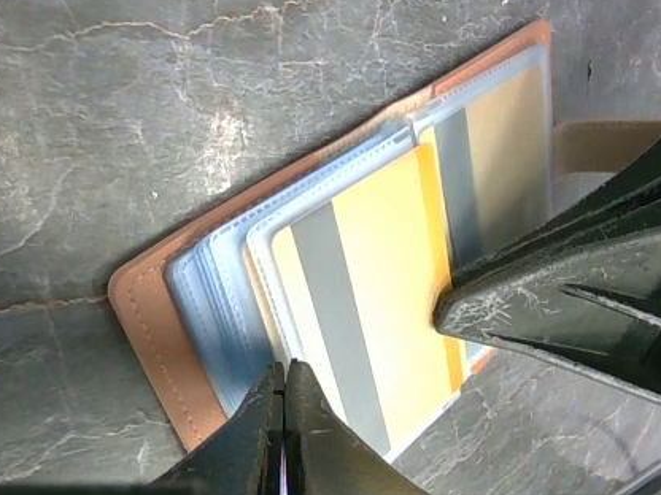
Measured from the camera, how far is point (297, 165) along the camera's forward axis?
0.148m

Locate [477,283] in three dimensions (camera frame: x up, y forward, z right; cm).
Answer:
(-1.1, 18.2, 4.2)

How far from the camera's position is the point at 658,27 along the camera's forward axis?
0.273 m

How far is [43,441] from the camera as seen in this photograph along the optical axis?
0.119 meters

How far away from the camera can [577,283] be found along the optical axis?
18.1cm

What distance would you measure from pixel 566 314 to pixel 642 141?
77mm

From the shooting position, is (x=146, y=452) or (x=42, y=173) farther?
(x=146, y=452)

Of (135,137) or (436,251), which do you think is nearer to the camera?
(135,137)

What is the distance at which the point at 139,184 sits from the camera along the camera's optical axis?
0.398 feet

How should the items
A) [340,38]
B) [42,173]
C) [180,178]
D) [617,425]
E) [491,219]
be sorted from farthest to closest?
[617,425]
[491,219]
[340,38]
[180,178]
[42,173]

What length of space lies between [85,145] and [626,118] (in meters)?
0.237

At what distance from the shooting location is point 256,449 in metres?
0.089

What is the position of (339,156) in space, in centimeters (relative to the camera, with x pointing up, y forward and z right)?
(2.2, 15.6, 0.2)

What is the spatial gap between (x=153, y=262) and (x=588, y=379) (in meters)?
0.276

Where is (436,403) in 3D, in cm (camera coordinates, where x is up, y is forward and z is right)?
(-5.2, 20.4, 3.5)

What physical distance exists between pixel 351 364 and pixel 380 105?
6.9 cm

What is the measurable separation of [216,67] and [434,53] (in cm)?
7.1

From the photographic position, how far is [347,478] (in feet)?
0.261

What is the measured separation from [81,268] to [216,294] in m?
0.031

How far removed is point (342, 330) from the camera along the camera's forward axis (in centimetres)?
16.5

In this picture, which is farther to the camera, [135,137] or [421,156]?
[421,156]

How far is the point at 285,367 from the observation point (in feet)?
0.507

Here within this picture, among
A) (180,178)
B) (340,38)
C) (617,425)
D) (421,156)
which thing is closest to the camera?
(180,178)
